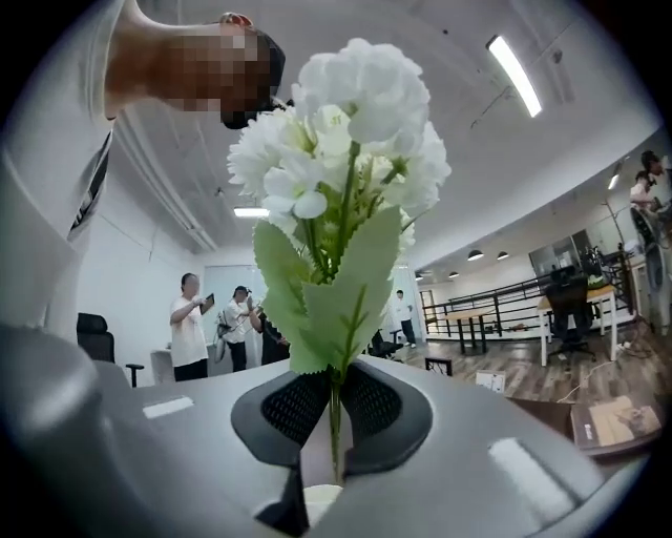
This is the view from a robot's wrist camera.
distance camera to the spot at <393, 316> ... 3.86 m.
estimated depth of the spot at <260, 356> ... 2.78 m.
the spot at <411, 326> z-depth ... 3.81 m.
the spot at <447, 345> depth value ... 2.99 m.
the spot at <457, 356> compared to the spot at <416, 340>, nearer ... The spot at <457, 356>.
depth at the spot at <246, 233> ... 3.36 m.
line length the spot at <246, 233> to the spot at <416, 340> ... 5.09 m.
